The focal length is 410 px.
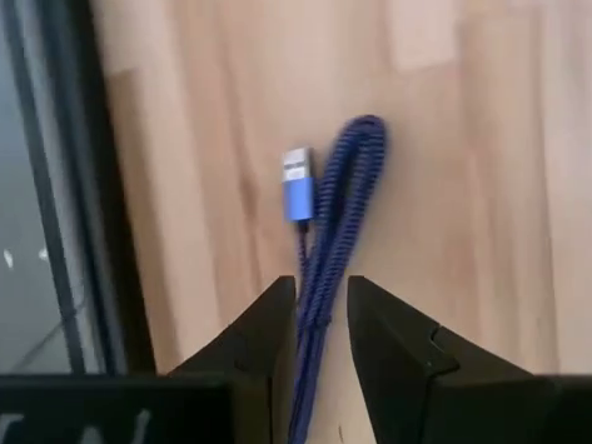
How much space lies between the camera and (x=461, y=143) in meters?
0.14

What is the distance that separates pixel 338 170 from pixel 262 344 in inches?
3.62

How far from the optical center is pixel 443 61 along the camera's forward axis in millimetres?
143

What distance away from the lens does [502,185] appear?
5.59 inches

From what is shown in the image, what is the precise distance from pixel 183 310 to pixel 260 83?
0.11m

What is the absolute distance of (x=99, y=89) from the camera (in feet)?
0.62

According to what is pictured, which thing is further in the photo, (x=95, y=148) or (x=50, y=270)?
(x=50, y=270)

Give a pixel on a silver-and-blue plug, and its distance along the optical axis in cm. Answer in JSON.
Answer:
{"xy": [297, 196], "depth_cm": 15.5}

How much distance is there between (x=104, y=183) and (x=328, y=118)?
0.11m

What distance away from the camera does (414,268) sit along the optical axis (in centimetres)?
15.5

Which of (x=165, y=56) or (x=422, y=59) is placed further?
(x=165, y=56)

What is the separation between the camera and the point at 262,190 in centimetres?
17.0

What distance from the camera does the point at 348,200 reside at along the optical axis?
15.1 cm

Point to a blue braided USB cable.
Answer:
[341, 185]

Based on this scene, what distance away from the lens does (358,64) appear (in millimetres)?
152

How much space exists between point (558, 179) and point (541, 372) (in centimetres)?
6.9

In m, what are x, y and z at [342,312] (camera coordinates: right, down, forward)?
(0.019, 0.037, 0.166)

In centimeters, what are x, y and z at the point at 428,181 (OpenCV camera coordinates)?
(4.8, -1.5, 14.9)

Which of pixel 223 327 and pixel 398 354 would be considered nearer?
pixel 398 354
